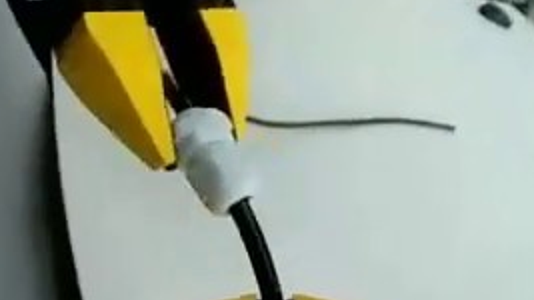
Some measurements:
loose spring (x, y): not in the image
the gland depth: 4.7 inches
